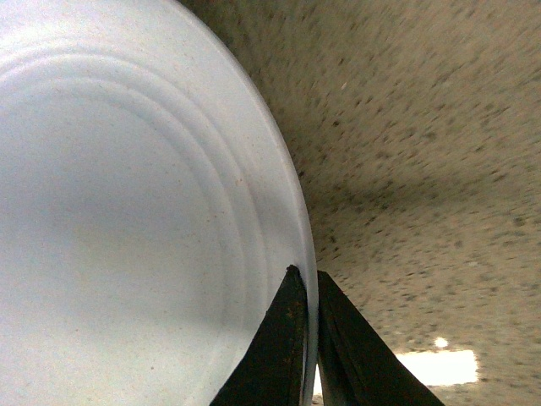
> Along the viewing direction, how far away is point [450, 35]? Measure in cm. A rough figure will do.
14cm
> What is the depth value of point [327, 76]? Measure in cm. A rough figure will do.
15cm
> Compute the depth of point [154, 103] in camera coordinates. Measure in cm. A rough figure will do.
13cm
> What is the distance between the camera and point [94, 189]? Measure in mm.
131mm
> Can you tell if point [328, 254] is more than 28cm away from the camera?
no
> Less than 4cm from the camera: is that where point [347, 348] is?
no
